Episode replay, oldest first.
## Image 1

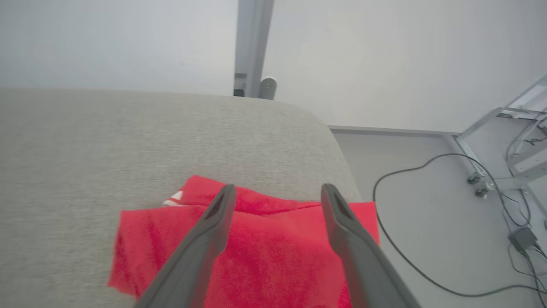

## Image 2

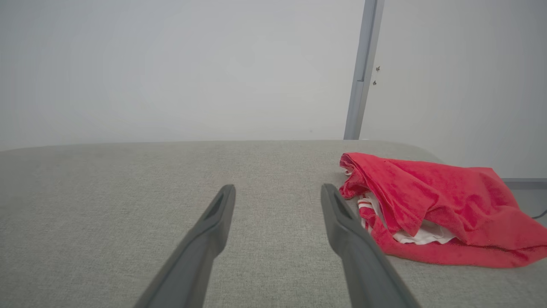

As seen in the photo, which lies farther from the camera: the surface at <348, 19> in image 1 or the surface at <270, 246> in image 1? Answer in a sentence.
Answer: For the surface at <348, 19> in image 1 versus the surface at <270, 246> in image 1, the deeper object is the surface at <348, 19> in image 1.
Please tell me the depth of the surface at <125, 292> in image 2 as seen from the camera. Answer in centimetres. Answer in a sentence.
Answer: The distance between the lens and the surface at <125, 292> in image 2 is 18.4 cm.
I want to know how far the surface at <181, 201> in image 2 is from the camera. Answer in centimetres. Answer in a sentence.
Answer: In camera coordinates, the surface at <181, 201> in image 2 has a depth of 27.5 cm.
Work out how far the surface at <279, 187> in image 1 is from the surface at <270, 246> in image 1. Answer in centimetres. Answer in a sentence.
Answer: Measured in 3D, the distance from the surface at <279, 187> in image 1 to the surface at <270, 246> in image 1 is 10.0 cm.
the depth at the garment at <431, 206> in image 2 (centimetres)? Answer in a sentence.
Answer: The picture puts the garment at <431, 206> in image 2 at a depth of 19.3 cm.
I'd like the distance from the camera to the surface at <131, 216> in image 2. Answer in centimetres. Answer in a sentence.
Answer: The camera is separated from the surface at <131, 216> in image 2 by 25.4 cm.
